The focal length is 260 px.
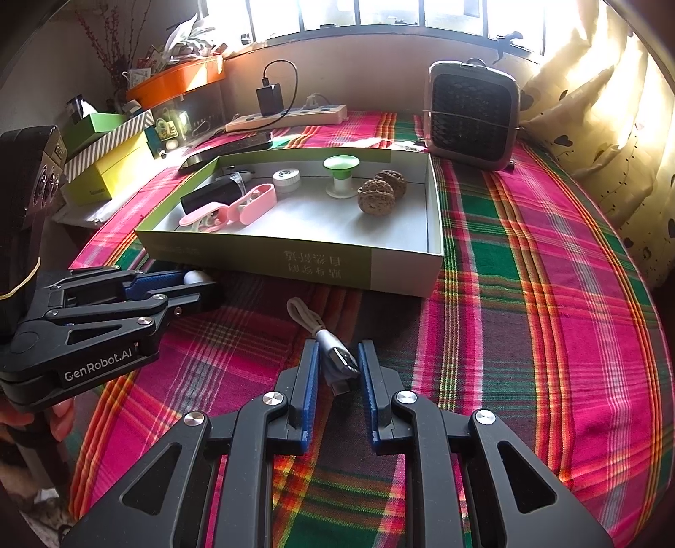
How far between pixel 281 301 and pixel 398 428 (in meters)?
0.113

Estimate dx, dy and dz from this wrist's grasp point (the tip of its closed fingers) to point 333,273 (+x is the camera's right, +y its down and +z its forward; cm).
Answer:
(-0.3, -4.2, 2.5)

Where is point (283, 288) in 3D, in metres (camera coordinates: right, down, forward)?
(-0.034, 0.004, 0.169)

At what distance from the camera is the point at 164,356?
140 millimetres

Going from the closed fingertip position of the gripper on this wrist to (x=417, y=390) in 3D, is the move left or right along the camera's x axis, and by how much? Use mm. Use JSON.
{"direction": "right", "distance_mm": 40}

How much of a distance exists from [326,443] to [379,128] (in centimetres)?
44.9

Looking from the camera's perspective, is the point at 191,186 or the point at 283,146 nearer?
the point at 191,186

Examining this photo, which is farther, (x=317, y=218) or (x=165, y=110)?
(x=165, y=110)

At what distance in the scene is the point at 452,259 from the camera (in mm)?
172

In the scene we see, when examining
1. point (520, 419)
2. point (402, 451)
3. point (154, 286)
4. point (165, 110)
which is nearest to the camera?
point (402, 451)

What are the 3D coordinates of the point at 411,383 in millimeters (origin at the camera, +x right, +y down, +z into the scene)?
(38, 51, 121)

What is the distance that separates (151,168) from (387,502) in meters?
0.661

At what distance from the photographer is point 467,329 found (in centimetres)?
13.7

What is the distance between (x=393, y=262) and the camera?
13.5 centimetres

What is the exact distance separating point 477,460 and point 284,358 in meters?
0.108

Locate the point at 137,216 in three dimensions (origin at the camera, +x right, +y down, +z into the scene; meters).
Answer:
(-0.279, -0.093, 0.279)

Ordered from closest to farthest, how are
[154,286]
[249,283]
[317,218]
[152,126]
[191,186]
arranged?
[154,286] < [249,283] < [317,218] < [191,186] < [152,126]

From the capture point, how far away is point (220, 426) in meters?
0.067

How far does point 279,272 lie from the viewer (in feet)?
0.544

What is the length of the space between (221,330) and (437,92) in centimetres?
32.2

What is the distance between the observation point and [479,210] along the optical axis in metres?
0.212

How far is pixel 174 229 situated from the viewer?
0.223 metres

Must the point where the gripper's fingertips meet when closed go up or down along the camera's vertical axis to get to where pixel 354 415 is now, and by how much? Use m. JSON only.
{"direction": "down", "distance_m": 0.027}

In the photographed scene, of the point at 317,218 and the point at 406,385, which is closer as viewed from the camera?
the point at 406,385

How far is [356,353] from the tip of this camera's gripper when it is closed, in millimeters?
11

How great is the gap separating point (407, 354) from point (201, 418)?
0.105m

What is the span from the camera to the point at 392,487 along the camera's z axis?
0.288ft
